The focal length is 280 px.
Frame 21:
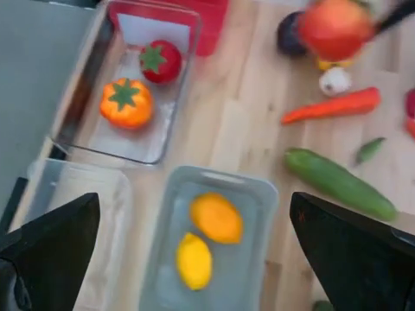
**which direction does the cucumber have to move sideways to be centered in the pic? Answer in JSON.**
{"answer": "left"}

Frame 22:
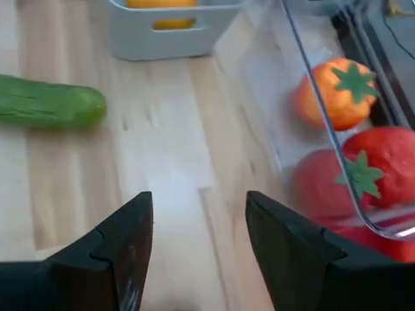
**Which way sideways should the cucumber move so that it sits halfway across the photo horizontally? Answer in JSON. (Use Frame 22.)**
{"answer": "right"}

